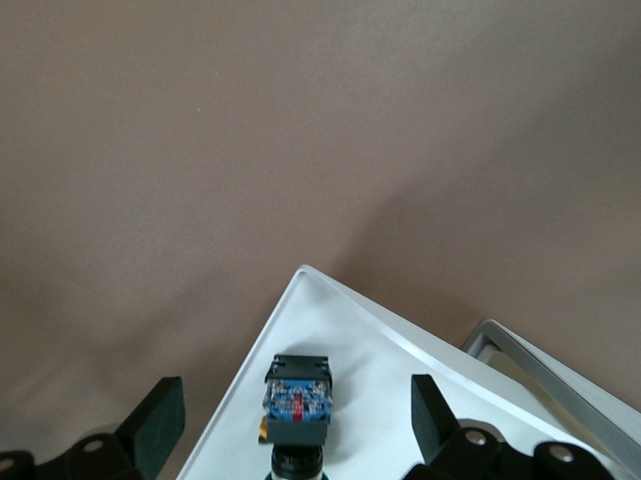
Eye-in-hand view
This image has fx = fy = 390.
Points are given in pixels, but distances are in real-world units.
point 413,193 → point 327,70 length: 10.8 centimeters.
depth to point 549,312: 30.5 centimeters.
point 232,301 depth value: 30.4 centimeters.
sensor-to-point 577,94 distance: 27.6 centimeters.
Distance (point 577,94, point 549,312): 16.5 centimeters.
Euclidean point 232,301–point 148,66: 18.2 centimeters.
